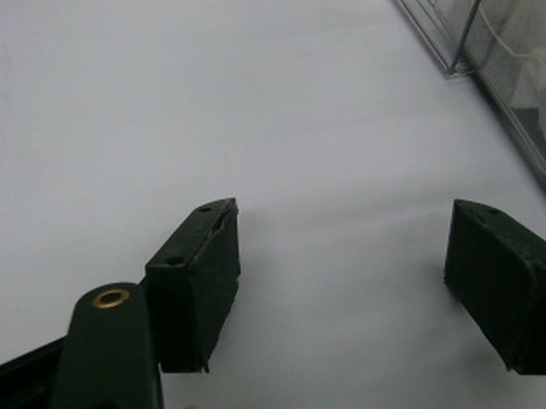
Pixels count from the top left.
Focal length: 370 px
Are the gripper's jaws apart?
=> Yes, there is a wide gap between the two jaws.
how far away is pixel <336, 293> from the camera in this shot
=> ~10.5 cm
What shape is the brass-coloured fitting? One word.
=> Round
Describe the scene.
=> Two dark gripper jaws are held open over a plain, pale surface. A brass-coloured ring is visible on the left side of the gripper. Part of a wire-framed or clear-sided container shows in the top right corner.
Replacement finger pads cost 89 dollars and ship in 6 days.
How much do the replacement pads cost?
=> 89 dollars
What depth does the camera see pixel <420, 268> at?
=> ~10.5 cm
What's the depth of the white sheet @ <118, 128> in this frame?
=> ~14.3 cm
